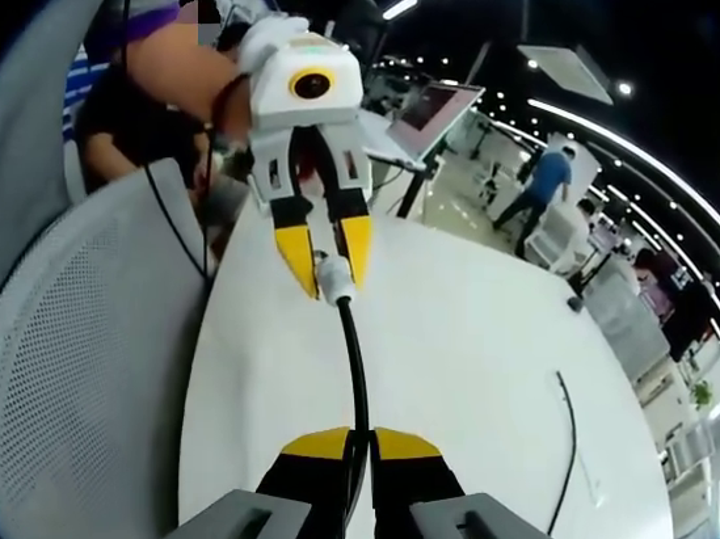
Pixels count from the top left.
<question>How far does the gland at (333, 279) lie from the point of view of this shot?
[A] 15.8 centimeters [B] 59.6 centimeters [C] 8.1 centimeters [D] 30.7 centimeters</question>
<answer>[A] 15.8 centimeters</answer>
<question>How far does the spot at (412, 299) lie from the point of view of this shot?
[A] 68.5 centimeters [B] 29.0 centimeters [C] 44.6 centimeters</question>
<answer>[C] 44.6 centimeters</answer>
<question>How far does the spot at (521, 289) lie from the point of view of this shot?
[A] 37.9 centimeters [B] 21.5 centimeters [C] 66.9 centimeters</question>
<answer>[C] 66.9 centimeters</answer>
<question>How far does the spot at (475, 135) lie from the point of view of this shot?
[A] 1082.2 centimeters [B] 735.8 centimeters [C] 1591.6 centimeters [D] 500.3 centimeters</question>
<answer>[D] 500.3 centimeters</answer>
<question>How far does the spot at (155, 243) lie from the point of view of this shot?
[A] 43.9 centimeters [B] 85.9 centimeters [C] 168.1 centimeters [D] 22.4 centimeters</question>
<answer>[D] 22.4 centimeters</answer>
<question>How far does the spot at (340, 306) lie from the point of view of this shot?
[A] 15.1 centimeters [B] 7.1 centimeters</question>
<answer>[A] 15.1 centimeters</answer>
